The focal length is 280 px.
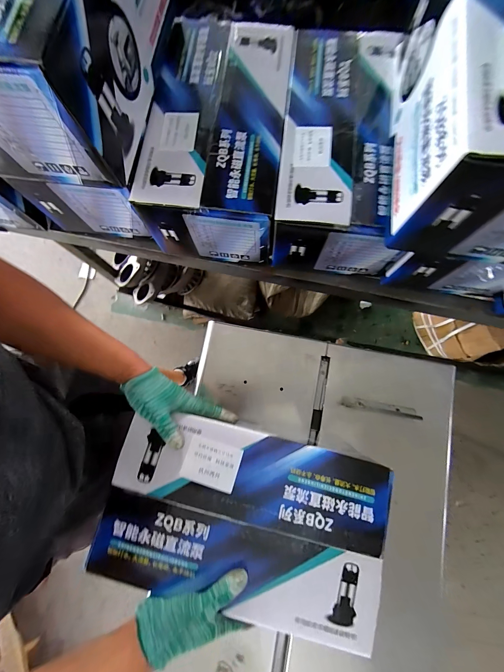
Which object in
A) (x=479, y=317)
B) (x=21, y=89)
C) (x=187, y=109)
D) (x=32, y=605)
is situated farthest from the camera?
(x=32, y=605)

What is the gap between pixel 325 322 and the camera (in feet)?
4.48

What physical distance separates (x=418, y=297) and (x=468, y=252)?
198mm

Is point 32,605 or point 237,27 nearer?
point 237,27

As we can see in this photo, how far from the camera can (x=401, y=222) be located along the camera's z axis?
1.236ft

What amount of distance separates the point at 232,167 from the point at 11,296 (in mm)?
365

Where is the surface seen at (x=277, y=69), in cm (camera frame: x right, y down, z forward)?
(4.9, -49.6, 52.5)

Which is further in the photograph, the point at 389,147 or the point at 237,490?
the point at 389,147

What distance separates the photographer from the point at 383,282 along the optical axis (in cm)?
59.6

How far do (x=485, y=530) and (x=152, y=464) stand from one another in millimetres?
1457

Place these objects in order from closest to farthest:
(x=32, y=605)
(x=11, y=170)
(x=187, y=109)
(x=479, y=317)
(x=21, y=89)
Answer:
(x=21, y=89) < (x=11, y=170) < (x=187, y=109) < (x=479, y=317) < (x=32, y=605)

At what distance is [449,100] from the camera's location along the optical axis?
0.30 meters

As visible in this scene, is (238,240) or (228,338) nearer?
(238,240)

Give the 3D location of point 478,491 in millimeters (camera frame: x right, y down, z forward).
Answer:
(949, 653, 1162)

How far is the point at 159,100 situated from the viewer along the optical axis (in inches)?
19.67

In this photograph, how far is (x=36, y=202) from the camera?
54.2cm

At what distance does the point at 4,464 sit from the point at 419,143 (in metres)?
0.56

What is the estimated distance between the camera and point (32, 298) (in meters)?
0.35

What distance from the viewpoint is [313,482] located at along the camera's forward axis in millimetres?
405

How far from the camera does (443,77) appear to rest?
1.028 ft

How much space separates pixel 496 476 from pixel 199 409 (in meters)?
1.38

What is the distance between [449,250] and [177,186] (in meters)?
0.43

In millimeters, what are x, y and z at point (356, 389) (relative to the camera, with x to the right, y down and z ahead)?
(223, 114, 595)
